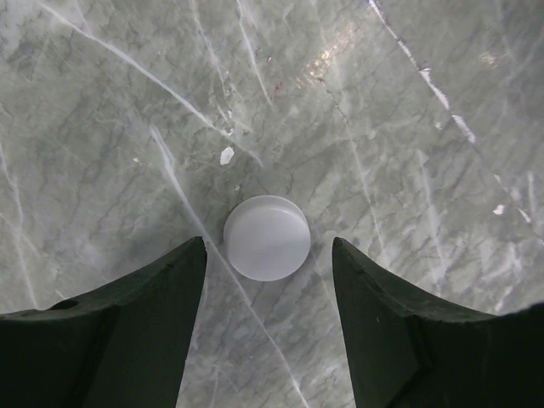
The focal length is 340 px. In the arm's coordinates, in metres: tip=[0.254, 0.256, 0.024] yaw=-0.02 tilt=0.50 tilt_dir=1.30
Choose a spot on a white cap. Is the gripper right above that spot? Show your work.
White cap: pixel (267, 231)
Spot straight below the gripper: (265, 236)
Error right in the image ≈ 0.002 m
Error up in the image ≈ 0.002 m
Image right, in the arm's axes = (cos(yaw), sin(yaw)) = (cos(-0.02), sin(-0.02)) = (1.000, -0.020)
Image up, in the arm's axes = (-sin(yaw), cos(yaw)) = (0.020, 1.000)
Move = error right × image right + error up × image up = 0.002 × (1.000, -0.020) + 0.002 × (0.020, 1.000) = (0.002, 0.002) m
Goal = tip + move = (0.254, 0.256) + (0.002, 0.002) = (0.256, 0.258) m
Length of the move = √(0.002² + 0.002²) = 0.003 m
Lined up (within 0.02 m)? 0.003 < 0.02, so yes
